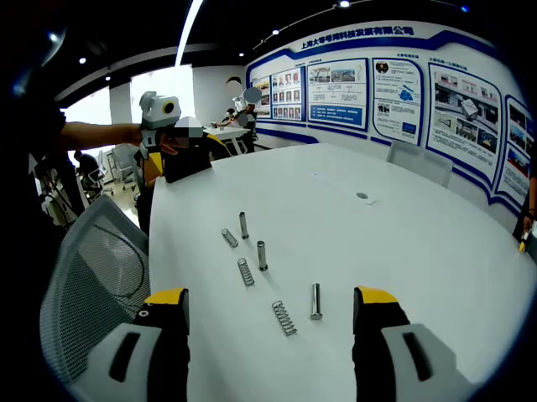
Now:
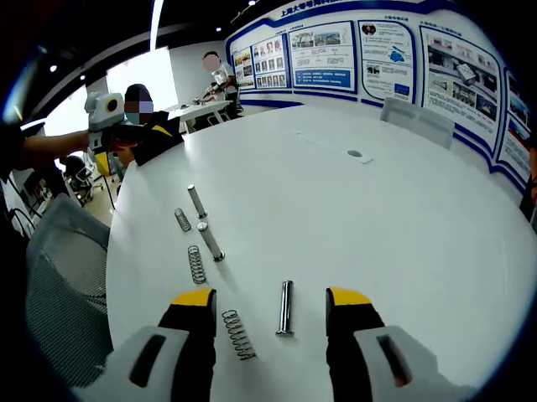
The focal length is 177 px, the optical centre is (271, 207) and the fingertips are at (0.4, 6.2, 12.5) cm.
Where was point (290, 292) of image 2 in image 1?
[318, 291]
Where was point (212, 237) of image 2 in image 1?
[264, 253]
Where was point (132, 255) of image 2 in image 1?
[174, 262]
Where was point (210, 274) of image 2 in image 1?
[256, 278]
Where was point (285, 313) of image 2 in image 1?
[316, 304]
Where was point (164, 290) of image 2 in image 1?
[212, 291]
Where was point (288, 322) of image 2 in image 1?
[318, 310]
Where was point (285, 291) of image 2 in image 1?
[314, 290]
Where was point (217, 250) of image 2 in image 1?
[264, 262]
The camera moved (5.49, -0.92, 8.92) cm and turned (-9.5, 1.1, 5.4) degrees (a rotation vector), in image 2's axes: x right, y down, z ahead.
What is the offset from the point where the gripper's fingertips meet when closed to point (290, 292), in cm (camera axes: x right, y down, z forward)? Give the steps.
In image 1: (318, 291)
Lens distortion: too large to triangulate
Depth ≈ 16.3 cm
Right of the camera ≈ 1.9 cm
Down from the camera ≈ 8.6 cm
Offset = (right, down, depth) - fingertips = (1.9, 8.6, 16.3) - (0.4, 6.2, 12.5) = (1.5, 2.4, 3.8) cm
Is that point where the fingertips would close? no
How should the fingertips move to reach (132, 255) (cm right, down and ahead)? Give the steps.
In image 1: (174, 262)
Lens distortion: too large to triangulate
Depth ≈ 21.7 cm
Right of the camera ≈ -23.0 cm
Down from the camera ≈ 8.0 cm
Offset = (right, down, depth) - fingertips = (-23.0, 8.0, 21.7) - (0.4, 6.2, 12.5) = (-23.4, 1.8, 9.2) cm
Is that point where the fingertips would close? no
